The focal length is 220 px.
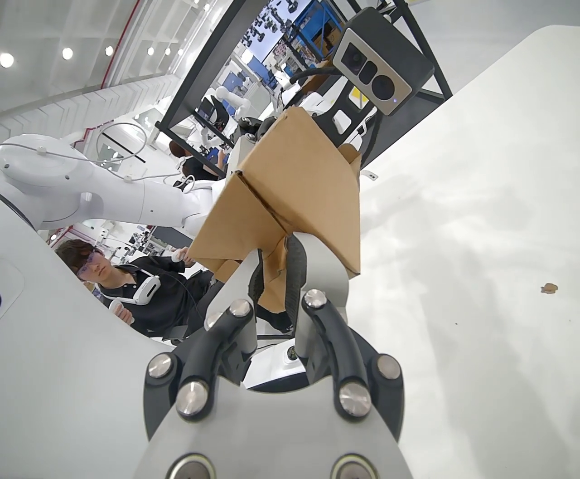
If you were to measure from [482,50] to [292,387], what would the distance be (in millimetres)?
2094

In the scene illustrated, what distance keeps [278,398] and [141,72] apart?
5.944m

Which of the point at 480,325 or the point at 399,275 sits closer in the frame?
the point at 480,325

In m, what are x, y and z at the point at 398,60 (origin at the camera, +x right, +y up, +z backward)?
(0.078, 0.121, -0.142)

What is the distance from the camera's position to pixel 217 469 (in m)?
0.045

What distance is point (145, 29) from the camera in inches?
144.21

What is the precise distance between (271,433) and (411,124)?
1.053 m

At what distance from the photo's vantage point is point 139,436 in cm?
25.9

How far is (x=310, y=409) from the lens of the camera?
0.059m

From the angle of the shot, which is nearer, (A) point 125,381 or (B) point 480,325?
(B) point 480,325

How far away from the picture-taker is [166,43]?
13.485 ft

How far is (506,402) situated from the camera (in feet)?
0.583

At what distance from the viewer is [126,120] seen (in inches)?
157.39

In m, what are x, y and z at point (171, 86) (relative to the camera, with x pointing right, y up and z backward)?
(-2.424, 3.241, -4.594)

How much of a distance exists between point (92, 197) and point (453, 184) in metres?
0.581

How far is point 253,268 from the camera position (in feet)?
0.347

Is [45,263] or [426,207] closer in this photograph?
[45,263]
